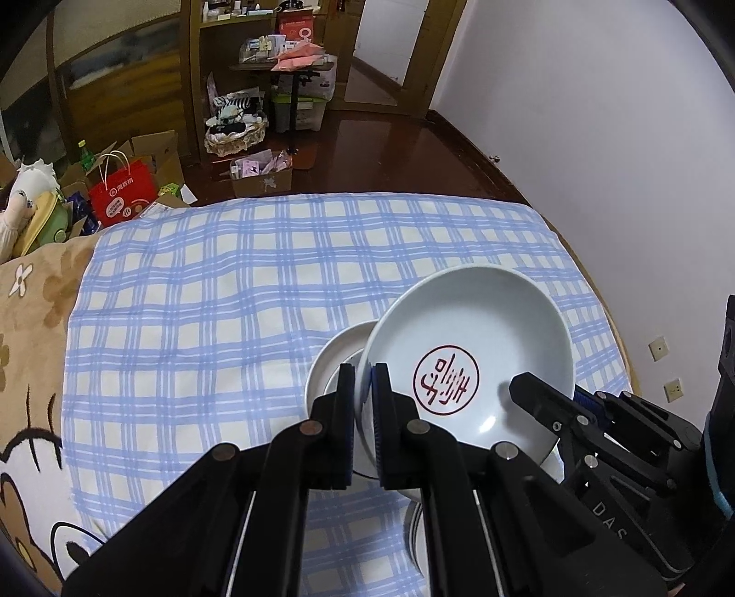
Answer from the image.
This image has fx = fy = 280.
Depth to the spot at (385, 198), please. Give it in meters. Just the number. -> 0.42
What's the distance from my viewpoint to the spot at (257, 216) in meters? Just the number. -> 0.36
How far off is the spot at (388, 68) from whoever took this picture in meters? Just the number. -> 1.65
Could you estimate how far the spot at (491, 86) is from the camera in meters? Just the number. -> 1.20
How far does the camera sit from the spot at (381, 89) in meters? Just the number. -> 1.67
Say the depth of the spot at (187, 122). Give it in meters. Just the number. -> 0.86
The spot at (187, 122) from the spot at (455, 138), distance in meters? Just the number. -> 1.62
